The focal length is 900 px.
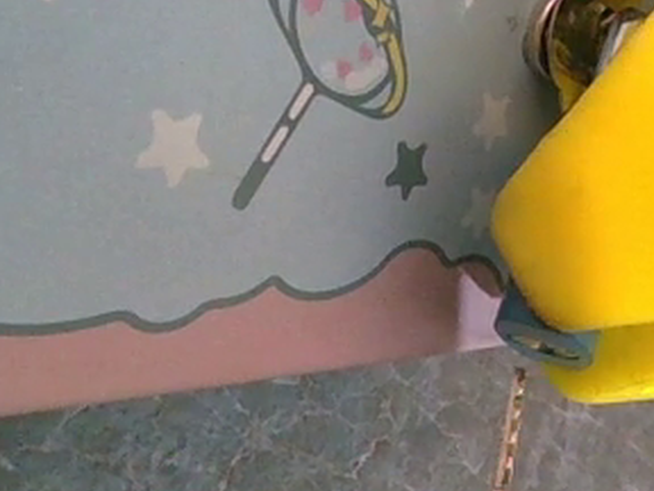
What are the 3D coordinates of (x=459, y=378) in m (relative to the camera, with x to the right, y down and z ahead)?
(0.035, 0.035, 0.235)

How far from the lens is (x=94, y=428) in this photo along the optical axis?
0.180m

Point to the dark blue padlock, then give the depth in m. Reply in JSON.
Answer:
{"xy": [543, 335], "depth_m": 0.096}

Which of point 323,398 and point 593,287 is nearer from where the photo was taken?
point 593,287

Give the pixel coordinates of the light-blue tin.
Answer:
[71, 71]

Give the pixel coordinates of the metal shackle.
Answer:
(573, 17)

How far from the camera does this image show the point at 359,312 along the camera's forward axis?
0.326ft

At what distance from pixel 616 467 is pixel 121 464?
0.141m

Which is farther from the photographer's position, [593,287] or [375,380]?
[375,380]

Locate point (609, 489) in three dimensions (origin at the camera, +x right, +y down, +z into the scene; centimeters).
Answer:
(7.9, 6.9, 24.1)

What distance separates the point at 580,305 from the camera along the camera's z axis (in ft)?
0.292

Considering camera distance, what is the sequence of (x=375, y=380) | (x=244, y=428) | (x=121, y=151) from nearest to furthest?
(x=121, y=151)
(x=244, y=428)
(x=375, y=380)

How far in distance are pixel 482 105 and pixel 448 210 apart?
0.044 feet

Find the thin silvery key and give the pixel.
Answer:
(507,458)

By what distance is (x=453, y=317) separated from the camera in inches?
4.32

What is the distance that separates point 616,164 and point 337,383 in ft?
0.453

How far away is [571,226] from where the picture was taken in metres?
0.089

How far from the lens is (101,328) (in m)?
0.081

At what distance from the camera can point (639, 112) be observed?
0.083 meters

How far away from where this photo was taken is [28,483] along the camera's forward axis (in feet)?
0.555

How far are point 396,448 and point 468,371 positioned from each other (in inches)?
1.43
